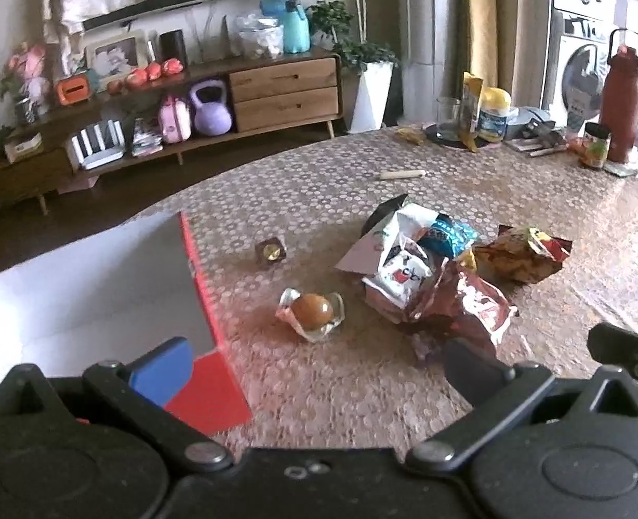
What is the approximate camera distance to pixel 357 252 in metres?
0.448

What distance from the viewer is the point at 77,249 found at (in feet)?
1.226

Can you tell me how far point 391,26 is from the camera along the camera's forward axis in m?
1.771

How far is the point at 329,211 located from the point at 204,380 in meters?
0.366

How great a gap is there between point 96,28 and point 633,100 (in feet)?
7.040

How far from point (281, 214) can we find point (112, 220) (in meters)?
1.328

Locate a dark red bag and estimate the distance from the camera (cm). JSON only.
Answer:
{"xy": [465, 308], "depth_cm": 34.4}

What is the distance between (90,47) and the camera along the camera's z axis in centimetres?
152.6

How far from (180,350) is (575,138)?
920 millimetres

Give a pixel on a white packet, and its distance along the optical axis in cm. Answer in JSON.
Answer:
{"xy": [400, 268], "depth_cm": 41.8}

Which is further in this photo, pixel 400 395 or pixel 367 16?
pixel 367 16

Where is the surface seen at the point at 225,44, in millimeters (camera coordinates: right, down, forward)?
(-494, -1119, 1768)

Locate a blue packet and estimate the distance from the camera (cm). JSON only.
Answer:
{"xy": [449, 232], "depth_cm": 46.5}

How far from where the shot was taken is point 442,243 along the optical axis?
463 millimetres

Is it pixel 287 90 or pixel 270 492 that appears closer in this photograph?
pixel 270 492

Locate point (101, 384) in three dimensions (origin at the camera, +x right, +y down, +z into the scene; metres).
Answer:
(-0.054, 0.031, 0.082)

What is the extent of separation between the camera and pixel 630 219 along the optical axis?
508mm

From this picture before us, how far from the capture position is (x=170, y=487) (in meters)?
0.052

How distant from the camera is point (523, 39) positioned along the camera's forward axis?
4.776ft

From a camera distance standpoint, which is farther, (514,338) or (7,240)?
(7,240)
